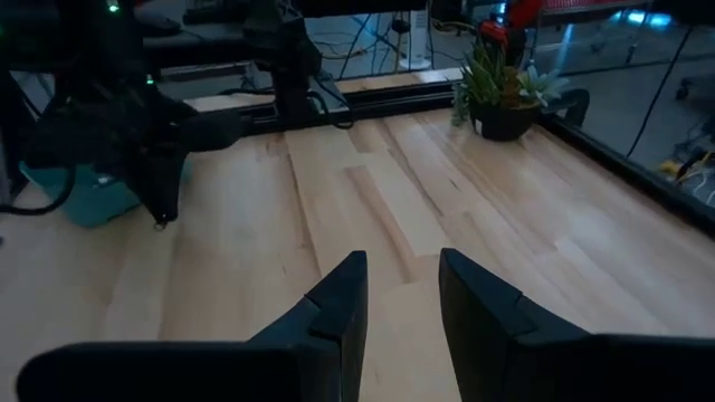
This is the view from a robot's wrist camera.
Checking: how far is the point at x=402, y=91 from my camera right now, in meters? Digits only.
0.639

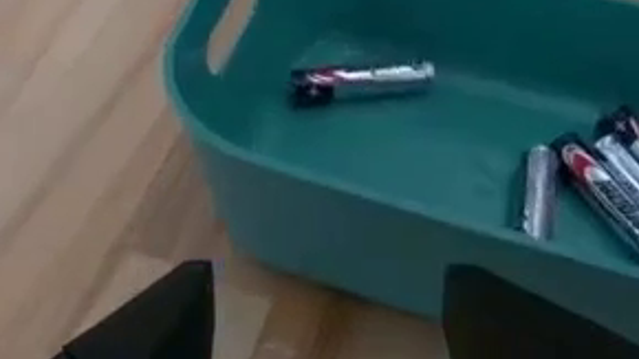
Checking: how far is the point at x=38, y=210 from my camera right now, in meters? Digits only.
0.195

